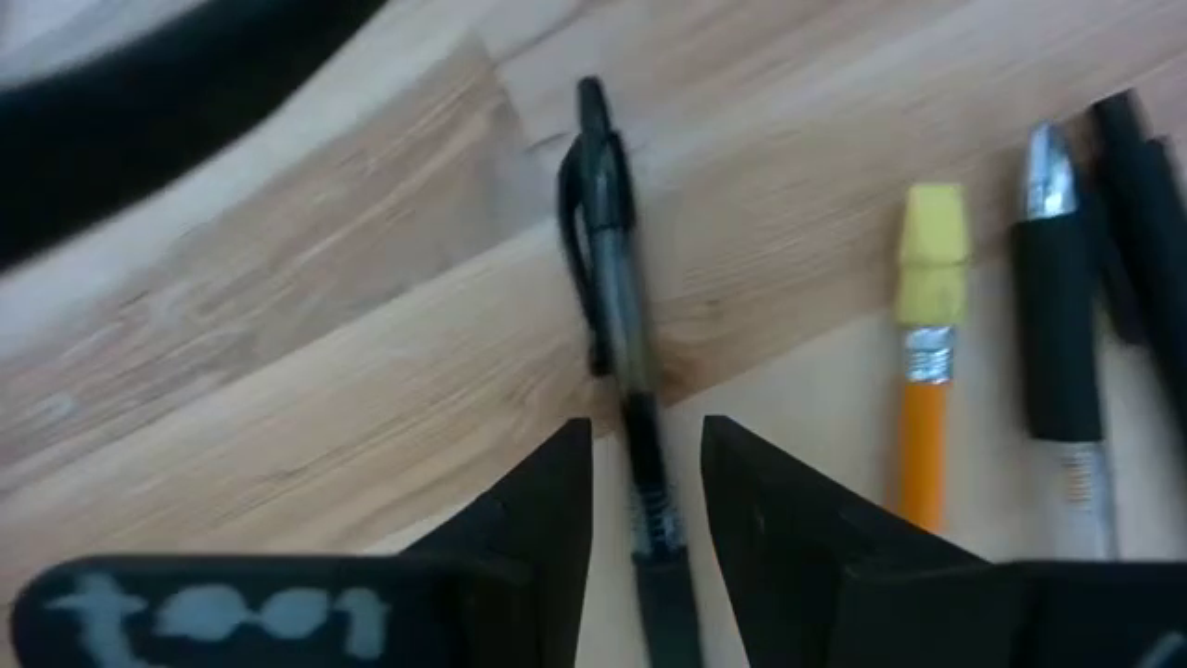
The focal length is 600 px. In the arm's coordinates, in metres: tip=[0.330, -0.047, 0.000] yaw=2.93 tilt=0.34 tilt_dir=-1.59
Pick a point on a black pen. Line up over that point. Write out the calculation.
Black pen: at (596, 201)
Spot straight below the gripper: (653, 443)
Error right in the picture ≈ -0.010 m
Error up in the picture ≈ 0.045 m
Picture right, in the arm's axes = (cos(yaw), sin(yaw)) = (cos(2.93), sin(2.93)) = (-0.978, 0.210)
Picture up, in the arm's axes = (-sin(yaw), cos(yaw)) = (-0.210, -0.978)
Move = error right × picture right + error up × picture up = -0.010 × (-0.978, 0.210) + 0.045 × (-0.210, -0.978) = (0.000, -0.046) m
New position = tip + move = (0.330, -0.047) + (0.000, -0.046) = (0.330, -0.093) m
Length of the move = √(0.000² + (-0.046)²) = 0.046 m
Already lined up (within 0.02 m)? 0.046 ≥ 0.02, so no
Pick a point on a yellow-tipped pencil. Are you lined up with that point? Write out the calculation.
Yellow-tipped pencil: at (933, 249)
Spot straight below the gripper: (653, 443)
Error right in the picture ≈ 0.049 m
Error up in the picture ≈ 0.035 m
Picture right, in the arm's axes = (cos(yaw), sin(yaw)) = (cos(2.93), sin(2.93)) = (-0.978, 0.210)
Picture up, in the arm's axes = (-sin(yaw), cos(yaw)) = (-0.210, -0.978)
Move = error right × picture right + error up × picture up = 0.049 × (-0.978, 0.210) + 0.035 × (-0.210, -0.978) = (-0.055, -0.024) m
New position = tip + move = (0.330, -0.047) + (-0.055, -0.024) = (0.275, -0.071) m
Length of the move = √((-0.055)² + (-0.024)²) = 0.060 m
Lined up (within 0.02 m)? 0.060 ≥ 0.02, so no
